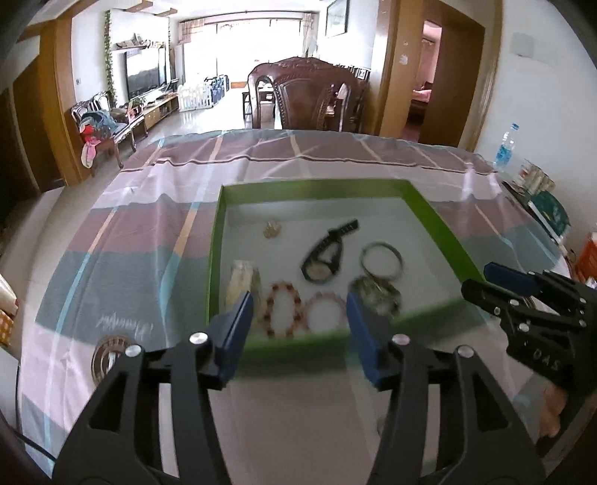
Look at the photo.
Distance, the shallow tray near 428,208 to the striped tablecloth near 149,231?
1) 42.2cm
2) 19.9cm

1

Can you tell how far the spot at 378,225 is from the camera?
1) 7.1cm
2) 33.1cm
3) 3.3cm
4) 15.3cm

2

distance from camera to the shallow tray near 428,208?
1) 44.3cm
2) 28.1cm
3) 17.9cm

2

